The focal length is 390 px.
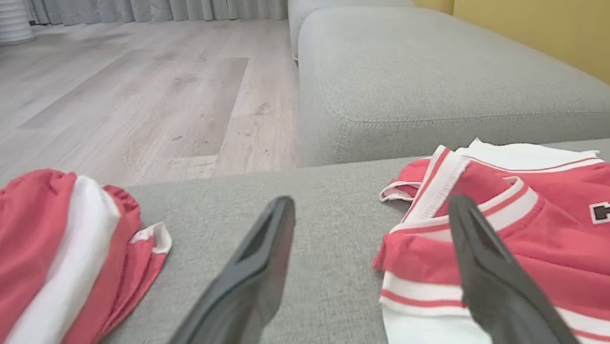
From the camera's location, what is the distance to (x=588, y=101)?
1.829 ft

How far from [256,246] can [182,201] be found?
0.804ft

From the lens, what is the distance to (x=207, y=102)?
63.84 inches

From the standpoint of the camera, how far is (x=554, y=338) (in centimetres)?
5.7

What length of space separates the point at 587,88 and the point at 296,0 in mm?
1633

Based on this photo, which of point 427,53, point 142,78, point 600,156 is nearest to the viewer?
point 600,156

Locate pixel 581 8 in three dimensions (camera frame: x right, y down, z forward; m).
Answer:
(0.594, -0.358, 0.749)

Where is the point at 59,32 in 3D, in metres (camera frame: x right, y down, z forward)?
(-1.775, -1.019, 3.089)

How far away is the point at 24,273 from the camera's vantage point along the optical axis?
0.640 ft

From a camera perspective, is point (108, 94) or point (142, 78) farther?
point (142, 78)

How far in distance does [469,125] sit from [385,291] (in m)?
0.429

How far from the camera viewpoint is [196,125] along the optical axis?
142.1 cm

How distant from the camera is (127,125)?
1449 millimetres

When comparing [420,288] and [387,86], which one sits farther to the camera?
[387,86]

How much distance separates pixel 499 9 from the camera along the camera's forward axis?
1093 millimetres

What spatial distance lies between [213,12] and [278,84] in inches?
77.53

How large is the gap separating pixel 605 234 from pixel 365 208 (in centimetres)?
15.8

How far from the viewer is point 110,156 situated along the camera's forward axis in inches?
49.08

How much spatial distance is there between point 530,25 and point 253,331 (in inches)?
44.42

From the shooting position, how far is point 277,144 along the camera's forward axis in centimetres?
124.8

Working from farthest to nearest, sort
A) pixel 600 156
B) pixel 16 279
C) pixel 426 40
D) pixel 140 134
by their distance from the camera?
pixel 140 134 → pixel 426 40 → pixel 600 156 → pixel 16 279

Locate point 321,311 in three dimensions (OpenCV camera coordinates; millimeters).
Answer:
(9, 72, 200)
